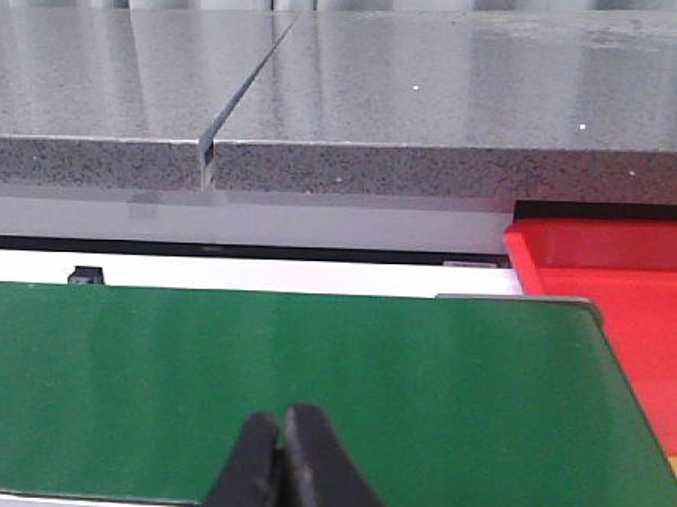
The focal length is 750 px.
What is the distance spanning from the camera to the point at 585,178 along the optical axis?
0.523 metres

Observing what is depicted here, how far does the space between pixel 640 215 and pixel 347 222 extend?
0.204 metres

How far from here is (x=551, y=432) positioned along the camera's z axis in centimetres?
29.5

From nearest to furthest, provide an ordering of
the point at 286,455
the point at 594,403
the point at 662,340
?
the point at 286,455
the point at 594,403
the point at 662,340

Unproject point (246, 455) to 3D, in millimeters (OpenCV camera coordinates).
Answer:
(-12, 26, 98)

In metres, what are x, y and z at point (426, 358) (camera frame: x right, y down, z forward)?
(0.038, 0.046, 0.335)

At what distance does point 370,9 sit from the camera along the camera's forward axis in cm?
117.9

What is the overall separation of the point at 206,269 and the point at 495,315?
25.8 cm

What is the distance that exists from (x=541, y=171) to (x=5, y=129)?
383 mm

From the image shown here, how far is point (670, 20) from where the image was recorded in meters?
0.985

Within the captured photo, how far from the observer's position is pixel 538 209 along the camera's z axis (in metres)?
0.550

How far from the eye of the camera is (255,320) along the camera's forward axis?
1.181ft

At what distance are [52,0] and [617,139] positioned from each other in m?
0.976

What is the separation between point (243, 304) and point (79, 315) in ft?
0.263

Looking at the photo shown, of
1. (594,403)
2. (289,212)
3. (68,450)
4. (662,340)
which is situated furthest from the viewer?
(289,212)

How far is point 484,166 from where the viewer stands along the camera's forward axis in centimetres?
52.4

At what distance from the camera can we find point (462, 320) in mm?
365

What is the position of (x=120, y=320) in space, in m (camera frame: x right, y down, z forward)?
(-0.105, 0.032, 0.357)

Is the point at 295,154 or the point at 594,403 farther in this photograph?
the point at 295,154

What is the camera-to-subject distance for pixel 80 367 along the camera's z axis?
1.053 ft

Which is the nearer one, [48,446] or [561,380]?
[48,446]

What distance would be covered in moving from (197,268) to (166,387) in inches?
10.13

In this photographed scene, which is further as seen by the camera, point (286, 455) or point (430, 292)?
point (430, 292)
